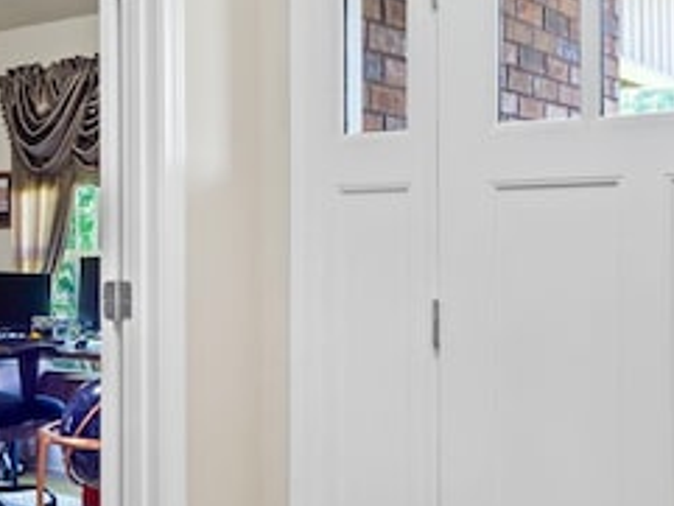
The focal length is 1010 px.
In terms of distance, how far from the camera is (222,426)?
91.5 inches

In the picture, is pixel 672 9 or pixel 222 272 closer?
pixel 672 9

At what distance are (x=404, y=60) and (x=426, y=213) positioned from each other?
357 mm

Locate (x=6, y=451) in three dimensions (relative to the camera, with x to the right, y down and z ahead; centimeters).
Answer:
(-175, 105, 534)

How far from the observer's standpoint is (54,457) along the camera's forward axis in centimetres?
572

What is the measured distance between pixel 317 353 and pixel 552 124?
75 centimetres

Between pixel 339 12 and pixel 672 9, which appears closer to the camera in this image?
pixel 672 9

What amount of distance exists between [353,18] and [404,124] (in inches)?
11.3

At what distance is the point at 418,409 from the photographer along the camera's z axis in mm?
2189

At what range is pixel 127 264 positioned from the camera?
86.6 inches

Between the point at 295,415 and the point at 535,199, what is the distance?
767 mm

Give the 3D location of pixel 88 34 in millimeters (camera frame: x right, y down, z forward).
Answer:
(-1386, -1213, 5648)

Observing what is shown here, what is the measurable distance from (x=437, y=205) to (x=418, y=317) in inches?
9.7

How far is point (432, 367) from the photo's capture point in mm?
2176

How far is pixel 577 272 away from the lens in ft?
6.55

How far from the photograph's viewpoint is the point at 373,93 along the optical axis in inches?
90.2

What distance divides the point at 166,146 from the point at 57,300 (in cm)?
382

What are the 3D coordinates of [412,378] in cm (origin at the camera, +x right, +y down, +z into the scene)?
(17, 28, 220)

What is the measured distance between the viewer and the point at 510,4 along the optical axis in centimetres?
209

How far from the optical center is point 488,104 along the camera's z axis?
6.90 feet
